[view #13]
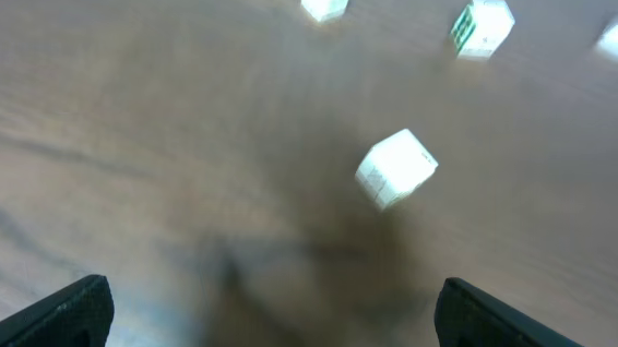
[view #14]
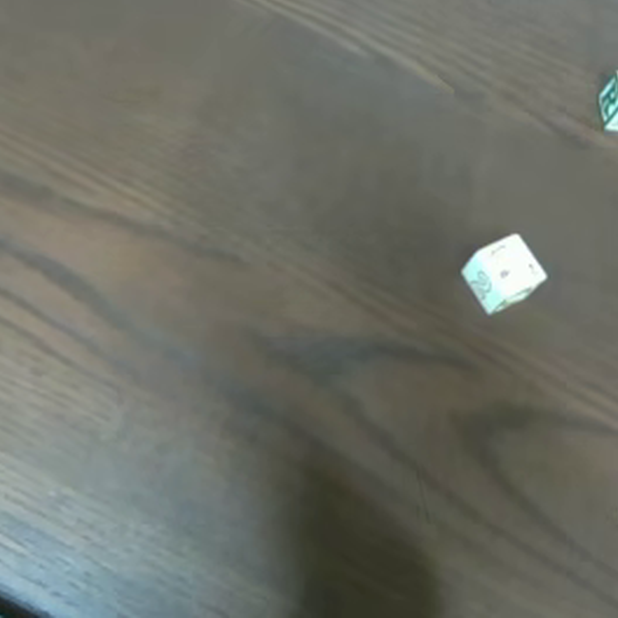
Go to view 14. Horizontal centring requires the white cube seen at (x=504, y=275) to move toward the left.
